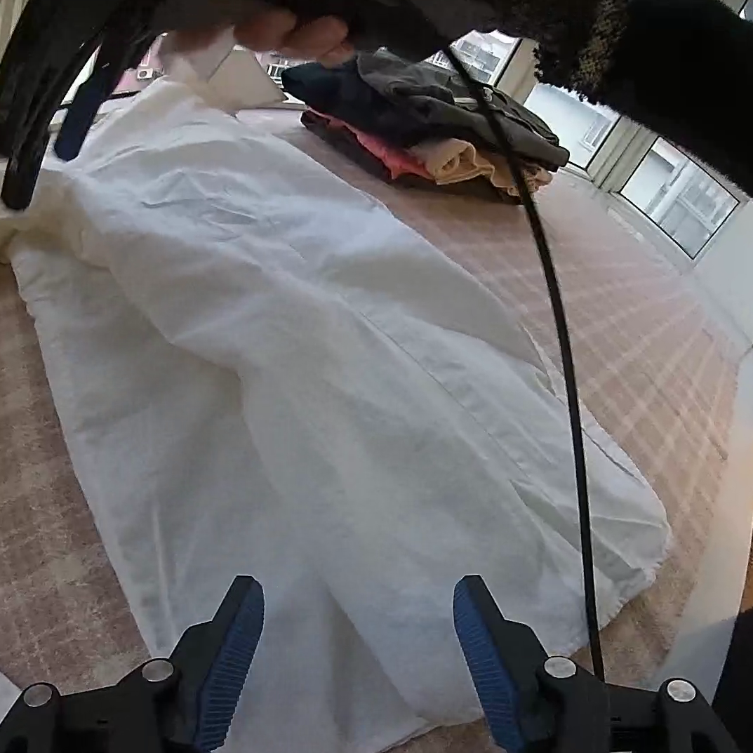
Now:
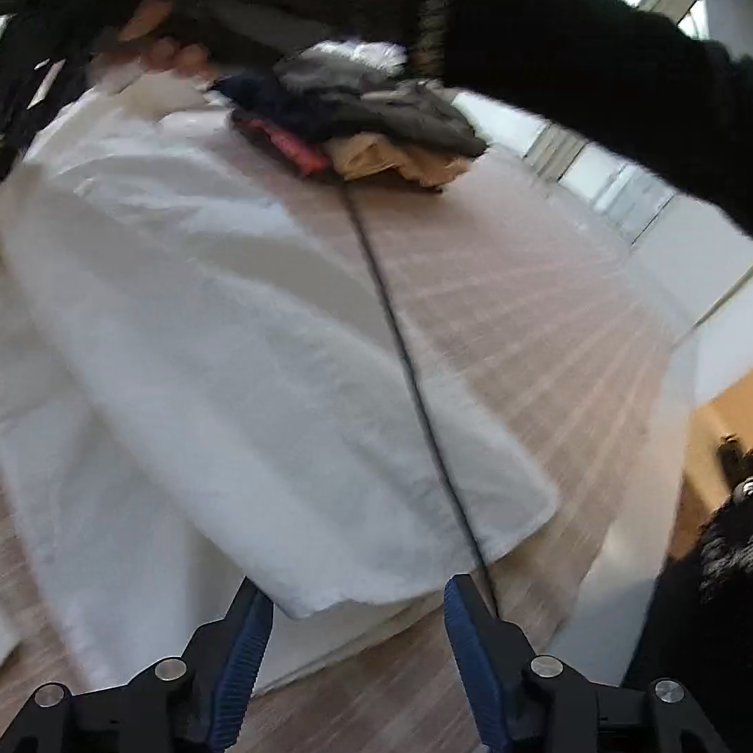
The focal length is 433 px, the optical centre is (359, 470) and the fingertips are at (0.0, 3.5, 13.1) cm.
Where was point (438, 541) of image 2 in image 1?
[571, 580]
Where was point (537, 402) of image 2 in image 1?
[638, 427]
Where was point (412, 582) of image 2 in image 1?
[551, 635]
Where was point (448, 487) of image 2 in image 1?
[584, 519]
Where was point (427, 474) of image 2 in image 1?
[567, 506]
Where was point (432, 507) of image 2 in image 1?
[569, 543]
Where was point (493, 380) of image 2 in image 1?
[599, 404]
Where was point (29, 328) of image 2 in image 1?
[116, 323]
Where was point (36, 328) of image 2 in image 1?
[125, 324]
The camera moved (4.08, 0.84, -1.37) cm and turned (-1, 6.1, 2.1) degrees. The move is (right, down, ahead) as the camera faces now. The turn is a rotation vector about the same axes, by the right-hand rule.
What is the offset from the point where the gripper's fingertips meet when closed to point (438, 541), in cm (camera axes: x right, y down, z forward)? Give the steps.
In image 1: (571, 580)
Lens distortion: too large to triangulate
Depth: about 19.4 cm
Right of the camera = (x - centre x) * depth / focal length = (438 - 359) * 19.4 / 433 = 3.5 cm
Down from the camera = (y - centre y) * depth / focal length = (541 - 470) * 19.4 / 433 = 3.2 cm
From the fingertips = (right, down, depth) - fingertips = (3.5, 3.2, 19.4) - (0.0, 3.5, 13.1) = (3.5, -0.3, 6.3) cm
Would the fingertips close on that exact spot? no
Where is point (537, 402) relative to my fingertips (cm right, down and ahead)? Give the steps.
In image 1: (638, 427)
Lens distortion: too large to triangulate
Depth: about 30.8 cm
Right of the camera: about 13.6 cm
Down from the camera: about -5.2 cm
From the fingertips = (right, down, depth) - fingertips = (13.6, -5.2, 30.8) - (0.0, 3.5, 13.1) = (13.6, -8.7, 17.7) cm
Would the fingertips close on that exact spot? no
